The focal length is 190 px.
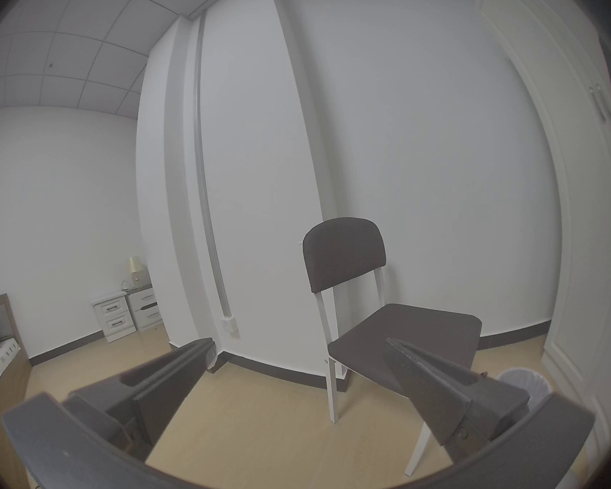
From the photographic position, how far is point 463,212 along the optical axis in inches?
27.71

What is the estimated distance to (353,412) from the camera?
60.5 cm

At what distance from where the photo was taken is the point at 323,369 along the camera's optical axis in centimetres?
77.5

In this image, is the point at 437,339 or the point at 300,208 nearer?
the point at 437,339

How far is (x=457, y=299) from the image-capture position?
0.756 meters

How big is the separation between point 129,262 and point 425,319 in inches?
109.94

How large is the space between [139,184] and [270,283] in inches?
47.61

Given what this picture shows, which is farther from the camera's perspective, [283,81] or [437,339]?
[283,81]

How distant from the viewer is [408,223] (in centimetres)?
81.6

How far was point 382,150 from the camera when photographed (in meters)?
0.807

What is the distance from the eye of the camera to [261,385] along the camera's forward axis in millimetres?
838

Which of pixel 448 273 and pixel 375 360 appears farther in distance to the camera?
pixel 448 273

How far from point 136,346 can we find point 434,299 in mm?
2436

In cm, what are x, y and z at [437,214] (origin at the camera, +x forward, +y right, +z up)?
(75.7, 61.4, 14.1)

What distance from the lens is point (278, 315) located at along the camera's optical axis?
0.833 meters

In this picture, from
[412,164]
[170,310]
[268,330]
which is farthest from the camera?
[170,310]

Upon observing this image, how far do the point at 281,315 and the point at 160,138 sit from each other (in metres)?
1.233

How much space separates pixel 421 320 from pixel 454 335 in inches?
5.11

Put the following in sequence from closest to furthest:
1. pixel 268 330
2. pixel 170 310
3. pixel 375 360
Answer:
pixel 375 360
pixel 268 330
pixel 170 310

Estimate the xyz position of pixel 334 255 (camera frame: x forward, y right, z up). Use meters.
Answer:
(0.555, 0.088, -0.034)

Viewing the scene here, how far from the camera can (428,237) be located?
0.787 meters

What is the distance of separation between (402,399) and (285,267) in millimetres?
799

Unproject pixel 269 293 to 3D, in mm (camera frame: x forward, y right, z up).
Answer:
(833, -166, -227)
